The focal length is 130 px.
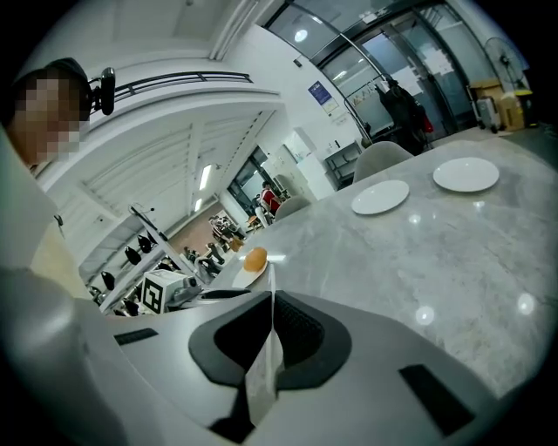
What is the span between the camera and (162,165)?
188.2 centimetres

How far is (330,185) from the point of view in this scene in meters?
2.56

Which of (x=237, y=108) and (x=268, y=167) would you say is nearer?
(x=237, y=108)

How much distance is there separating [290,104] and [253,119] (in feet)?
3.31

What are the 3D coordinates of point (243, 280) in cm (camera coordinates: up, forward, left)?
(-17.4, 40.4, 10.4)

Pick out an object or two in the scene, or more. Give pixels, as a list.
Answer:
- plate (266, 354)

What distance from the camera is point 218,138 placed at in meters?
2.54

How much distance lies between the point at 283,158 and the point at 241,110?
137.3 centimetres

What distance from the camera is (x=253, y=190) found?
4898 mm

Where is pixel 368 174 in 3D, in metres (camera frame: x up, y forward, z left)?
(0.304, 0.646, -0.541)

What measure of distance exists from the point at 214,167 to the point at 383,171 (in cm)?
360.3

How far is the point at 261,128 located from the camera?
9.866 ft

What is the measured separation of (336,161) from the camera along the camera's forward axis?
8.207 ft

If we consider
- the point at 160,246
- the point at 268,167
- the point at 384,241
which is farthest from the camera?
the point at 268,167

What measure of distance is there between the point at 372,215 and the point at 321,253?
5.91 inches

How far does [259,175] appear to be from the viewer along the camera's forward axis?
430.8cm

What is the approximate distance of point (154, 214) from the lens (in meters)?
3.01

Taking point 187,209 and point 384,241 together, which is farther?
point 187,209
